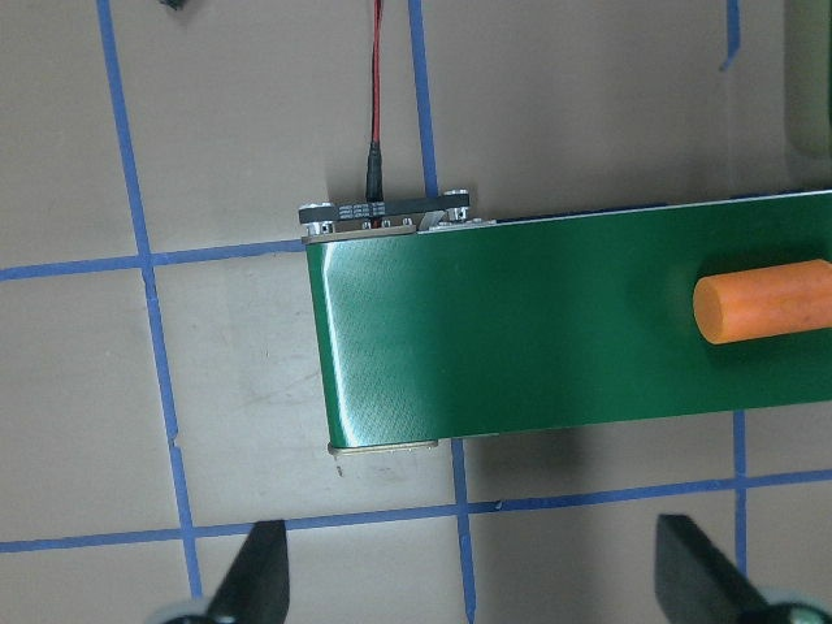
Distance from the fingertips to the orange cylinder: 328 millimeters.
